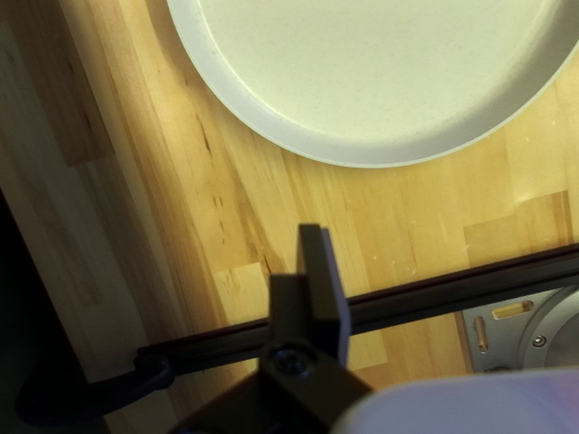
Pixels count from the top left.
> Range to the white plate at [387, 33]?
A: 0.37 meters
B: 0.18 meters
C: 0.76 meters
A
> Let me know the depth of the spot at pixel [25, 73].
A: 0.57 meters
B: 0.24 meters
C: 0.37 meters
C
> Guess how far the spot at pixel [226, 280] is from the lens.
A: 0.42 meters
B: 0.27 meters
A
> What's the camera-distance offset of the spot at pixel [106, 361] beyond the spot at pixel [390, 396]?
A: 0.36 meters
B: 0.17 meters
A
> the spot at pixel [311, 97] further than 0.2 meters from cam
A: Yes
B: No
A
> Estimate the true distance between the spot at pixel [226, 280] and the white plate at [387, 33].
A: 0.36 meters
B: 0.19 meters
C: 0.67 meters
B
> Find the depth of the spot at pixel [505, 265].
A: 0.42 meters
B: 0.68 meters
A
